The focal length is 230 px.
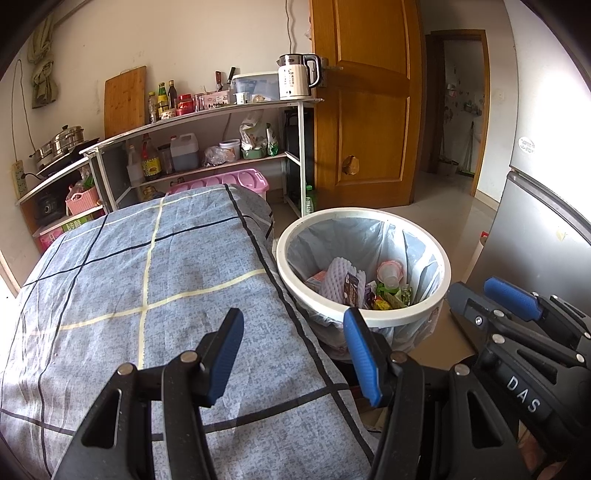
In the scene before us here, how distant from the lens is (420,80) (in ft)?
3.17

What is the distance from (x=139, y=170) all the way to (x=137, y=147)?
0.459 feet

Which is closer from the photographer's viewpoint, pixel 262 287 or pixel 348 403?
pixel 348 403

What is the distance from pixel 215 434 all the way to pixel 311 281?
25.9 cm

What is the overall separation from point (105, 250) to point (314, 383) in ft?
1.38

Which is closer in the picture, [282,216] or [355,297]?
[355,297]

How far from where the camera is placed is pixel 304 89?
0.81 meters

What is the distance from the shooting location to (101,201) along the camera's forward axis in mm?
798

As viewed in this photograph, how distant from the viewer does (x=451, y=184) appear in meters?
2.07

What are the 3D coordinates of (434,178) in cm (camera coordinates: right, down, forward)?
(169.0, -89.9, 219.5)

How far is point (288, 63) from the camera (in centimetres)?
74.2

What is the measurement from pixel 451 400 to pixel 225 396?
0.516 ft

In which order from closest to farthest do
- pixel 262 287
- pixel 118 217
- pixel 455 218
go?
pixel 262 287 < pixel 118 217 < pixel 455 218

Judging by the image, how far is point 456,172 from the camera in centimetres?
242.6

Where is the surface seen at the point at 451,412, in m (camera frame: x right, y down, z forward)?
(0.051, 0.050, 0.045)

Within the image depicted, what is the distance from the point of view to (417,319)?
20.4 centimetres

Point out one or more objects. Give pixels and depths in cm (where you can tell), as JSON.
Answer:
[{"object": "wooden door", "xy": [362, 110], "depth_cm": 106.3}, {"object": "white round trash bin", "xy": [364, 321]}, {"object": "blue-grey checked cloth", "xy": [148, 280], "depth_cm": 25.7}]

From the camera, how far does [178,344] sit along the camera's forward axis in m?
0.18
